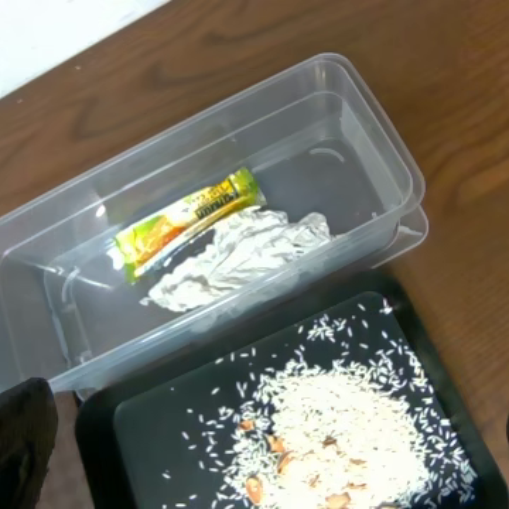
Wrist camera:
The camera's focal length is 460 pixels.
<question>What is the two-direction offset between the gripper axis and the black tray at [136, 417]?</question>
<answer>Left 116 mm, down 209 mm</answer>
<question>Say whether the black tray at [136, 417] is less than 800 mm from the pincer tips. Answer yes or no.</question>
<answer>Yes</answer>
